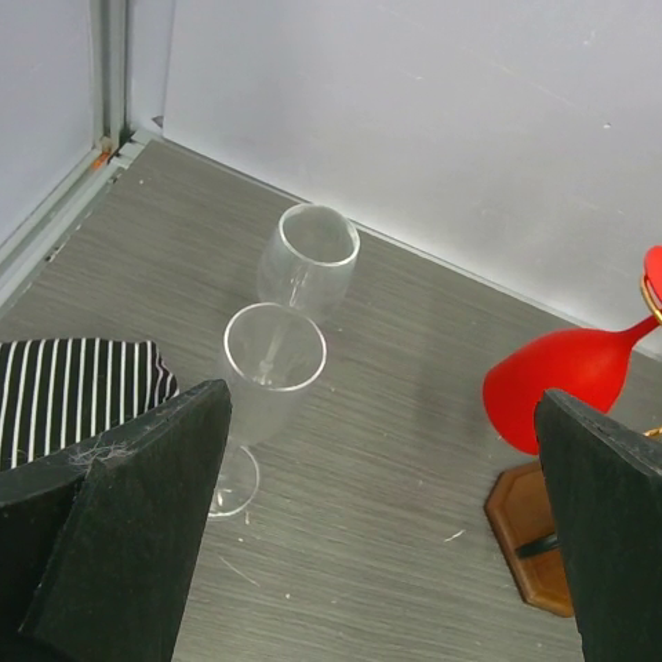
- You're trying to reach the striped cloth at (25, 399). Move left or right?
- left
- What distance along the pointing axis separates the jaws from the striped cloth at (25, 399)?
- about 4.9 in
